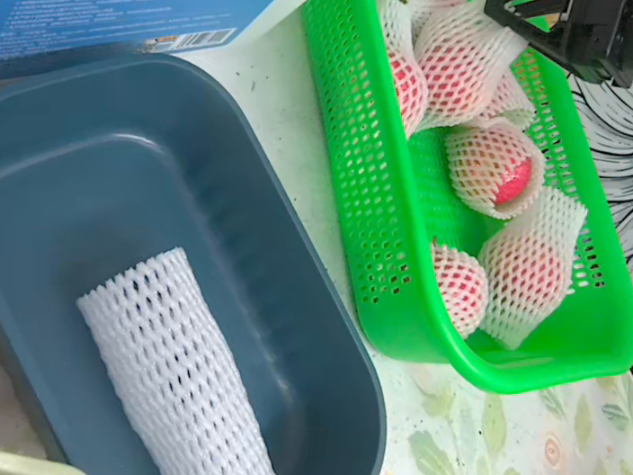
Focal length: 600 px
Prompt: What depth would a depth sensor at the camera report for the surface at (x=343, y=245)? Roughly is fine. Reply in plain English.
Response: Depth: 458 mm.

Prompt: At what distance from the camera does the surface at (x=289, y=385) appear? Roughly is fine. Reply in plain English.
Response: Approximately 377 mm.

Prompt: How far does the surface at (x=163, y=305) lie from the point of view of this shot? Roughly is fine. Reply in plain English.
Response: It's about 300 mm away.

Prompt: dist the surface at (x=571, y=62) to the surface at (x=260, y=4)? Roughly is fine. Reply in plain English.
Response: Roughly 220 mm in a straight line.

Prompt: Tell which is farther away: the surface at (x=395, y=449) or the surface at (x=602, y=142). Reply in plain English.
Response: My answer is the surface at (x=602, y=142).

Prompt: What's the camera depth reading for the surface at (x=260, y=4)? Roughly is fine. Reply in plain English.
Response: 373 mm from the camera.

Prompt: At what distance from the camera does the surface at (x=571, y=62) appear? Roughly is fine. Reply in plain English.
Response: It's 425 mm away.

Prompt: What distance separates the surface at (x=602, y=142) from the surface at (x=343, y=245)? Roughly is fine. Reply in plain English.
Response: About 424 mm apart.

